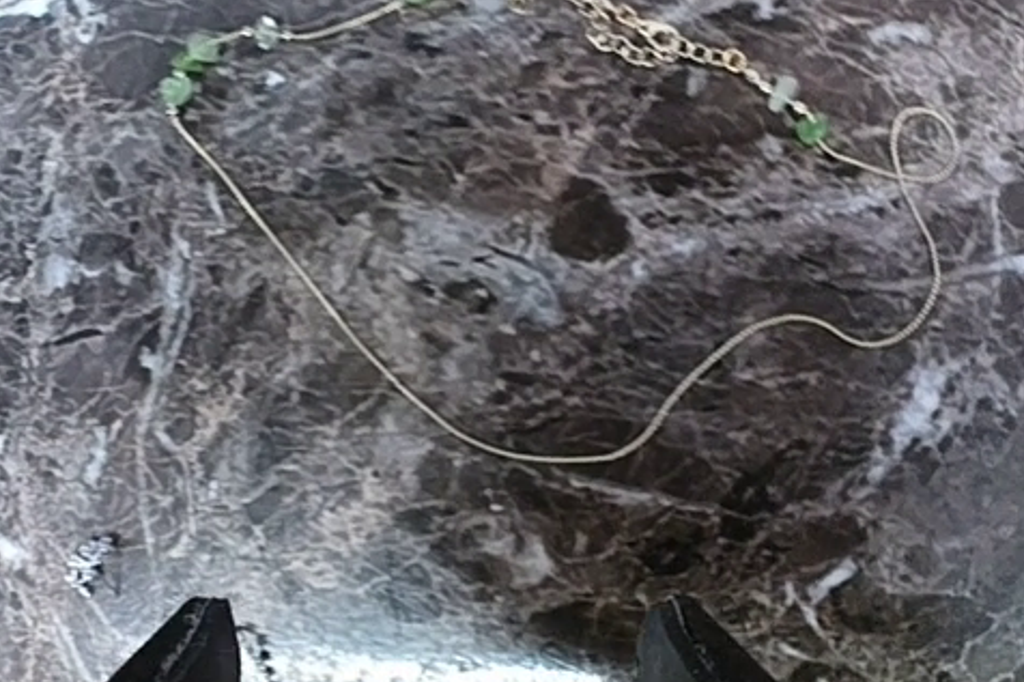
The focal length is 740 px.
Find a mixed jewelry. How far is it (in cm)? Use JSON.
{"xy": [644, 41], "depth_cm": 14.5}
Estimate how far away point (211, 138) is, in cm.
16.8
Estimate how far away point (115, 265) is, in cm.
17.1
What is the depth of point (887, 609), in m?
0.118
